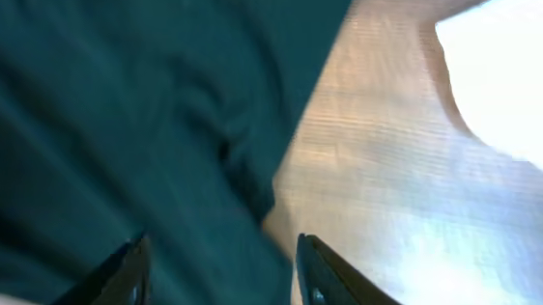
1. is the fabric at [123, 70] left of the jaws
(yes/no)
Yes.
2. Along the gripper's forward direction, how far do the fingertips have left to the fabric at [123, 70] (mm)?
Roughly 157 mm.
